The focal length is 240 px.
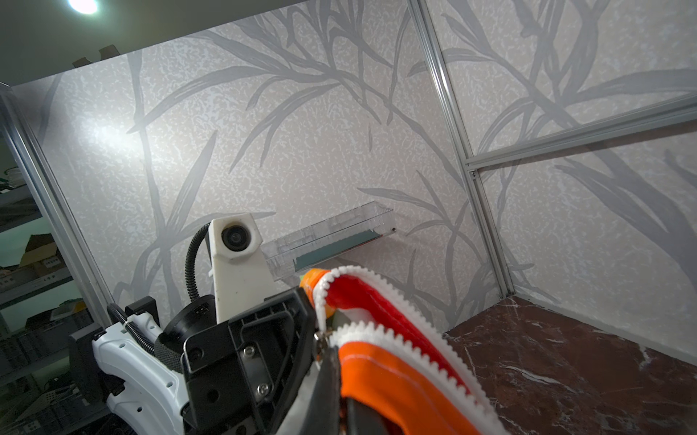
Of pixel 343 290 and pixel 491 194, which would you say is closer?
pixel 343 290

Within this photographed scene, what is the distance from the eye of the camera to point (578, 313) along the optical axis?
58.9 centimetres

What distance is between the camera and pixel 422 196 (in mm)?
736

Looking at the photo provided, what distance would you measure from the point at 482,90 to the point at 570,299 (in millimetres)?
530

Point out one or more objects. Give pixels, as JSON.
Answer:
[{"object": "white zipper", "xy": [373, 331]}]

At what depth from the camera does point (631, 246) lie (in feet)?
1.48

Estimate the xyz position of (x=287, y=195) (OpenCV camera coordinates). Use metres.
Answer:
(-0.141, -0.061, 0.667)

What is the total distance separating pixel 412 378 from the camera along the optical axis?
75 millimetres

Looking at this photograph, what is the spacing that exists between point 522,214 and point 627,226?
19.9 cm

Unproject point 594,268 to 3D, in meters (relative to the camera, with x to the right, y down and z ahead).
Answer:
(0.544, 0.097, 0.522)

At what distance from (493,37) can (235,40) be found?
617 mm

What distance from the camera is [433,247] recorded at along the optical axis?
74.8cm

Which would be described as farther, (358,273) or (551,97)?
(551,97)

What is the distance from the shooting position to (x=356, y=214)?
679 mm

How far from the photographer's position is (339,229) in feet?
2.15

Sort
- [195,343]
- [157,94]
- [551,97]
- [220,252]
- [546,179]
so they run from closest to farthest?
[195,343]
[220,252]
[551,97]
[546,179]
[157,94]

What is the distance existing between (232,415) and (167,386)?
0.660ft

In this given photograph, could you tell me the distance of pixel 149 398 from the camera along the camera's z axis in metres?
0.28
